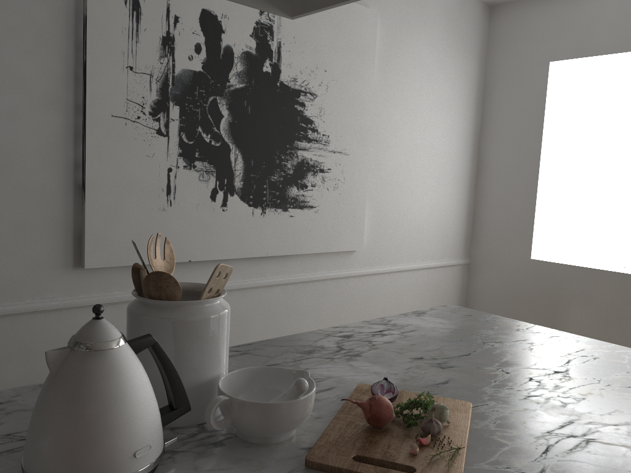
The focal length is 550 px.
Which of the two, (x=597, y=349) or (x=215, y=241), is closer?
(x=597, y=349)

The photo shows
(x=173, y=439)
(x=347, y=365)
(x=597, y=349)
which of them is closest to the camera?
(x=173, y=439)

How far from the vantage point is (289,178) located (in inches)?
107

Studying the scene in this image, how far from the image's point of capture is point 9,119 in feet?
6.27

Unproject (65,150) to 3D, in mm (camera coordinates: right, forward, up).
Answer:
(-934, 2044, 321)

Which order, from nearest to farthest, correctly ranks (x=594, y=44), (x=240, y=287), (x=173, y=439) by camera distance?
(x=173, y=439)
(x=240, y=287)
(x=594, y=44)

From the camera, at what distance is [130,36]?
6.93ft

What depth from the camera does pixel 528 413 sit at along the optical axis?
102 centimetres

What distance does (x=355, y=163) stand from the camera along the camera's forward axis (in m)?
3.00

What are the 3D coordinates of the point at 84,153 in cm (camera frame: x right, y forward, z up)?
(-87, 206, 31)

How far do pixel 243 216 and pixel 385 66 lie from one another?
128 centimetres

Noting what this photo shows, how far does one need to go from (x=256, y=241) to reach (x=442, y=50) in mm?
1814

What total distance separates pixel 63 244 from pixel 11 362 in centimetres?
46

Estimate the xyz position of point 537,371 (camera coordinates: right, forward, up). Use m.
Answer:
(0.51, 1.26, -0.31)

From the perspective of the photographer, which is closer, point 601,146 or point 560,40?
point 560,40

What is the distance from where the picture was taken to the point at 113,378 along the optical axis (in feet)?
2.24

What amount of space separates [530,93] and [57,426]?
3.56 meters

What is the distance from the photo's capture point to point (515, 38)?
362 centimetres

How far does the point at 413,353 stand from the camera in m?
1.34

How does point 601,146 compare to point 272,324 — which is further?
point 601,146

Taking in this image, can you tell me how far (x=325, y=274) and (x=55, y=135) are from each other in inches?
60.0

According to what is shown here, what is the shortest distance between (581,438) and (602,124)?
10.6 feet

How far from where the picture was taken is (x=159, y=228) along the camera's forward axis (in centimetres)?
228
